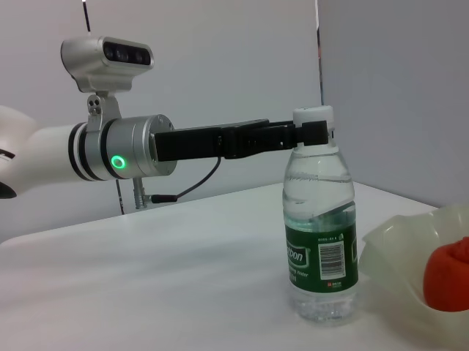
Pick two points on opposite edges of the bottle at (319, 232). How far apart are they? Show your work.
Physical size ≈ 18.0 cm
Edges: (313, 107), (325, 323)
Size in the image = √((325 - 313)² + (323 - 107)²) = 216 px
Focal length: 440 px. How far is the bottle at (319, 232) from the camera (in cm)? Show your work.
Distance = focal length × physical size / size in the image = 440 × 18.0 / 216 = 36.7 cm
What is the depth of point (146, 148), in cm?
37.2
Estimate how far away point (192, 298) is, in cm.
44.9
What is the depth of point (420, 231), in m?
0.45
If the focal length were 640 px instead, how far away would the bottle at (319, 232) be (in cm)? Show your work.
Distance = focal length × physical size / size in the image = 640 × 18.0 / 216 = 53.3 cm
